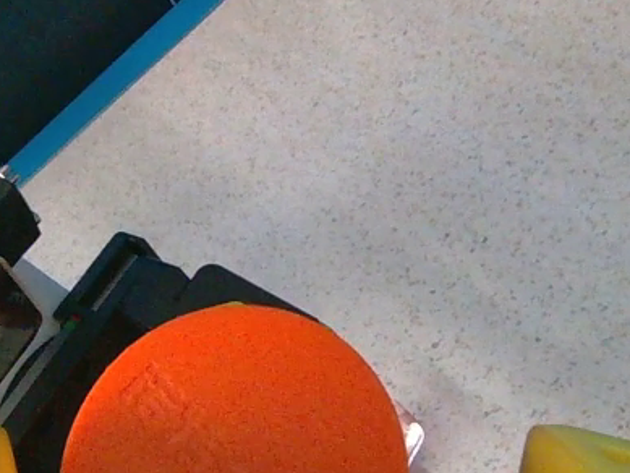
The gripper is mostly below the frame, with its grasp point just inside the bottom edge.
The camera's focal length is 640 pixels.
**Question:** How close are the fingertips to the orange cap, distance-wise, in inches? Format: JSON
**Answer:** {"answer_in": 0.4}

